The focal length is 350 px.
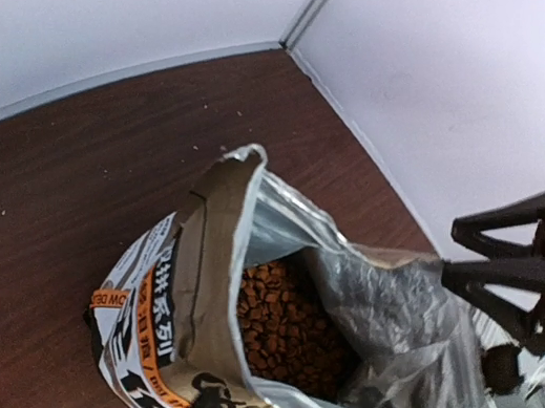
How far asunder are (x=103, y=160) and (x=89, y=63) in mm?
166

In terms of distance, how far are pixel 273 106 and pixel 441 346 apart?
52.7 centimetres

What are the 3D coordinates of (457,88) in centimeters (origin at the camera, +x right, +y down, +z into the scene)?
(33.5, -21.5, 56.3)

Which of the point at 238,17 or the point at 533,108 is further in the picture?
the point at 238,17

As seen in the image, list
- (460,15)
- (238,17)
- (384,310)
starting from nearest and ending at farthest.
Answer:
1. (384,310)
2. (460,15)
3. (238,17)

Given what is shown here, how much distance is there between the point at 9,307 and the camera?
30.0 cm

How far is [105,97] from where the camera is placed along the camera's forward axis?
1.555 feet

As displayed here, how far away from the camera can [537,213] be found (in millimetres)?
169

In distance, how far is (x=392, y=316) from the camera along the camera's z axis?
0.667 feet

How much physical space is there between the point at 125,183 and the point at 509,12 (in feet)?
2.14

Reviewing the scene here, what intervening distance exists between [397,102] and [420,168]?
14.4cm

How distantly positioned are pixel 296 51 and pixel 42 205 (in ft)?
2.03

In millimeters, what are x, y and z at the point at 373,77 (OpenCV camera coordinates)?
(204, -262, 674)

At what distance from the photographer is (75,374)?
11.92 inches

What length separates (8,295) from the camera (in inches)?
11.99

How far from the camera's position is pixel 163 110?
510 mm

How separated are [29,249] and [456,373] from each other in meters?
0.42

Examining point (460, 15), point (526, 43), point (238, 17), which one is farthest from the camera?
point (238, 17)

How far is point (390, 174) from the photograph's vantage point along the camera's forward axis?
70.7cm

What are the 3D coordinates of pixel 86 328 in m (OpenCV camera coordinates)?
(-0.204, 0.133, 0.333)

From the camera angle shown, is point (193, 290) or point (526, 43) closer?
point (193, 290)

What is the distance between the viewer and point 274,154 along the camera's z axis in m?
0.57

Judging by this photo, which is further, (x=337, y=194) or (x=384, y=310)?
(x=337, y=194)
